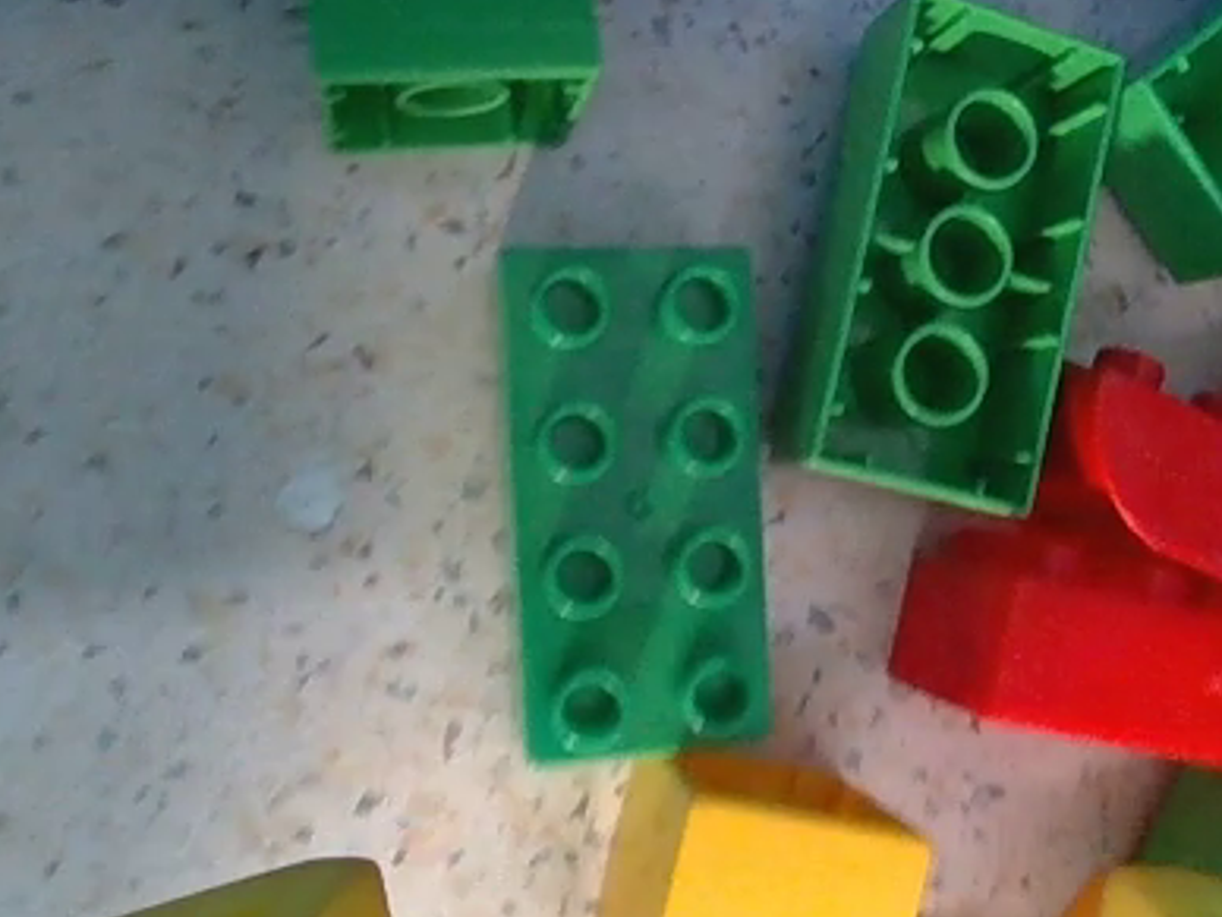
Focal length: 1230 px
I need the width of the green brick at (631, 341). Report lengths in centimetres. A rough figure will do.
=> 3 centimetres.
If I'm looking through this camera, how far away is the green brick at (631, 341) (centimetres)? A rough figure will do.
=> 15 centimetres.
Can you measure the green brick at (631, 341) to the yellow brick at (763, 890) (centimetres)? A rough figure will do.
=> 7 centimetres.
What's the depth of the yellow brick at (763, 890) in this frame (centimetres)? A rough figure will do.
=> 14 centimetres.
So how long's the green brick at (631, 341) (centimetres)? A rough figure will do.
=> 6 centimetres.
